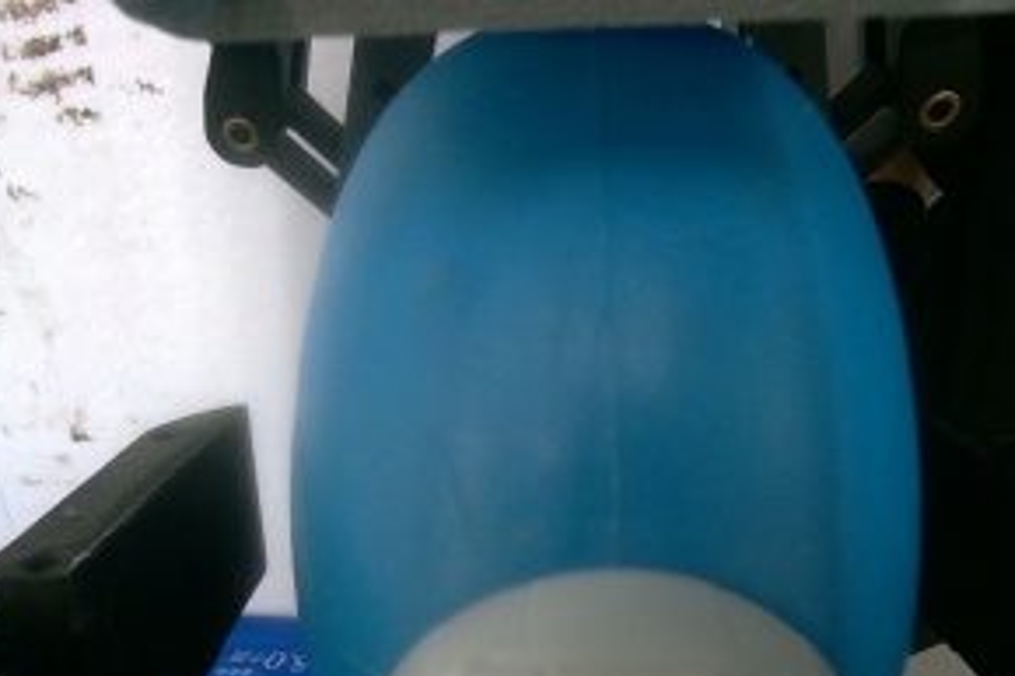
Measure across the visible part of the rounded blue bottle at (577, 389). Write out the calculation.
Actual span ≈ 5.9 cm
Edges: (303, 400), (905, 376)
Span in pixels = √((905 - 303)² + (400 - 376)²) = 602 px
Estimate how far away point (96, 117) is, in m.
0.250
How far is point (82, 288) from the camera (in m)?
0.271
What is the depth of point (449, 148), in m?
0.075
